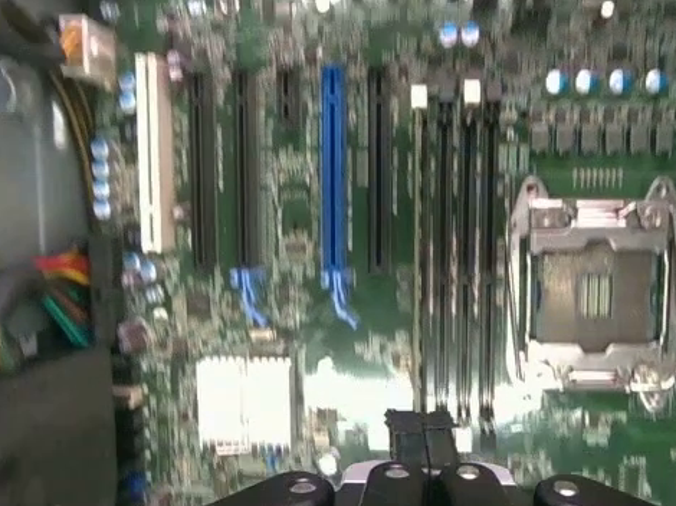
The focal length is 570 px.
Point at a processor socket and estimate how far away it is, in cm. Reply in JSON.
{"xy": [597, 321], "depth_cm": 25.1}
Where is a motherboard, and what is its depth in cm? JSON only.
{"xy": [499, 193], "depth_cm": 25.2}
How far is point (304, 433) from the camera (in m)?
0.269
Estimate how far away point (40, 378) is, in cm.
20.9
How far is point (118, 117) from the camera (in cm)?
26.3
